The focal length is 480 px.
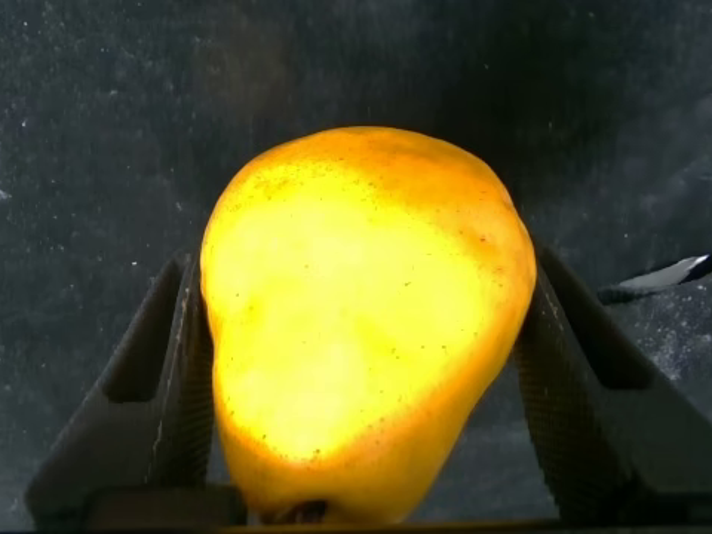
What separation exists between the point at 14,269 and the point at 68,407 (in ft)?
0.18

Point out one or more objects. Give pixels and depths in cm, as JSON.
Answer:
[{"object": "lumpy yellow pear", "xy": [355, 310], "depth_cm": 7.2}]

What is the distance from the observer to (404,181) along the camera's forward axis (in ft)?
0.27

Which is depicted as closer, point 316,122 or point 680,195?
point 316,122

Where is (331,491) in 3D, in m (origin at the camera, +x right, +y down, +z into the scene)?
(-0.003, 0.030, 0.064)

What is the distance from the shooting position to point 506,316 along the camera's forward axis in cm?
8.2

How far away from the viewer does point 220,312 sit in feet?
0.27

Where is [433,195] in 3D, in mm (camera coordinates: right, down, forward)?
(13, -12, 82)

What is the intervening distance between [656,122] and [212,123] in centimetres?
11.2

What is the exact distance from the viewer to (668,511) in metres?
0.07

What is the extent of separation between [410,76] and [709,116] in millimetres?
80

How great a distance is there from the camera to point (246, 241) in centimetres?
8.4

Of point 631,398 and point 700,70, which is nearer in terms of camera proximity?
point 631,398

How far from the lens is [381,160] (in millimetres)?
86

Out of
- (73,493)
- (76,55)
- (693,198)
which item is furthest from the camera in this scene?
(693,198)

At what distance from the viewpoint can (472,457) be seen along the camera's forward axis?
19.2cm

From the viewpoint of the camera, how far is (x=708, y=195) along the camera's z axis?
0.14 meters
